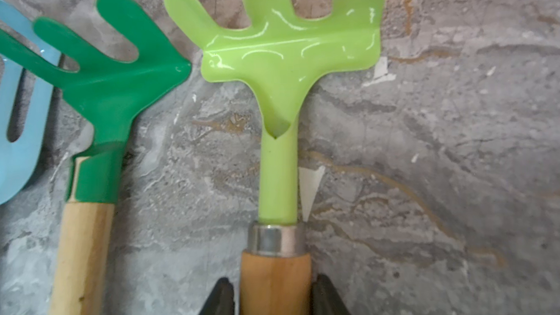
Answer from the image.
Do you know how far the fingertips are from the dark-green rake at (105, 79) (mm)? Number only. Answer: 115
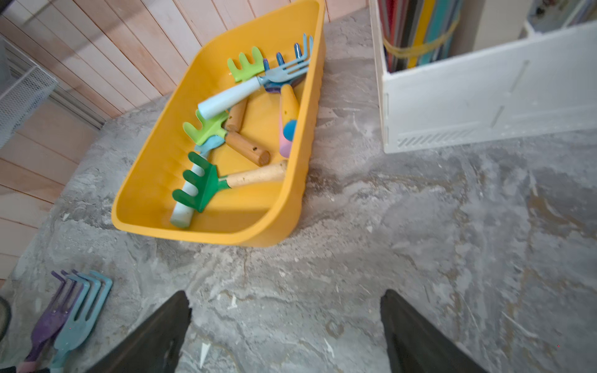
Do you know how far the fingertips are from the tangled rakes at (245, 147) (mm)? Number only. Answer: 223
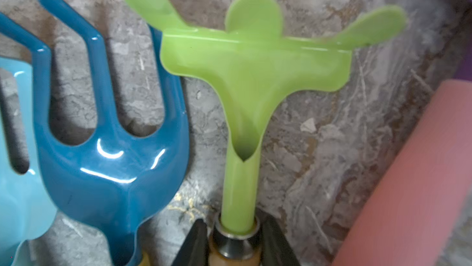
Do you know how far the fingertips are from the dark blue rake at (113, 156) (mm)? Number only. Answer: 64
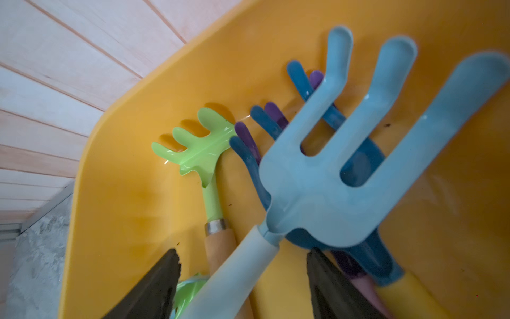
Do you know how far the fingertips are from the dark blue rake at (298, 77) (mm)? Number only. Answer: 107
